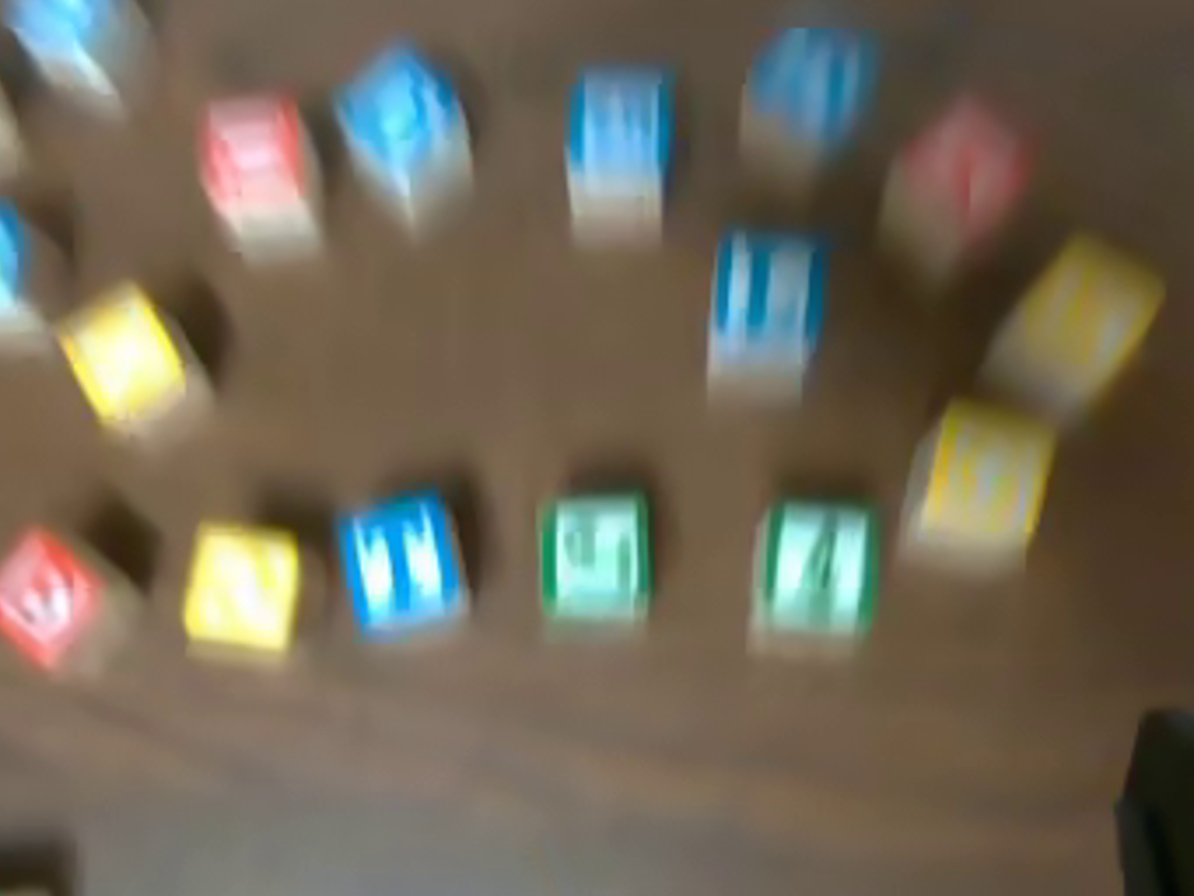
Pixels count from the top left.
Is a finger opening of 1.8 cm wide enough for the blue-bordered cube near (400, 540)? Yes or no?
no
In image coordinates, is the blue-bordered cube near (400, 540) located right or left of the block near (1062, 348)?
left
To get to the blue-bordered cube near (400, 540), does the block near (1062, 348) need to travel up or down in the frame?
down
